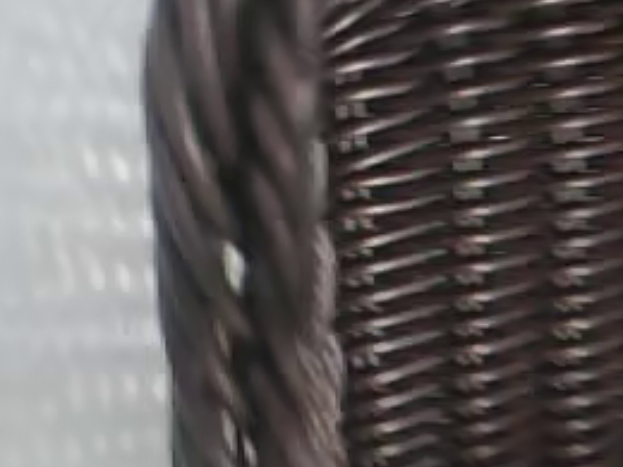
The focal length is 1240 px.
How far apart, point to point, are the surface at <41, 56> and the surface at <581, 331>? Use centimetres. Tell me briefly.

Roughly 12.4 cm in a straight line.

How far apart, point to point, are the surface at <288, 96> and the surface at <228, 15>? Use centimetres. Tell me briefly.

Roughly 1.2 cm in a straight line.

How far apart, point to point, are the surface at <370, 231> and the surface at <85, 61>? Use centimetres. Tell me briefly.

Roughly 6.4 cm in a straight line.

Estimate how far from the lens the surface at <85, 61> is. Use centimetres. Tell me briefly.

Its depth is about 23.9 cm.

How far does the camera sit from the surface at <581, 331>? Use centimetres. Tell me briefly.

Maybe 26.2 cm.

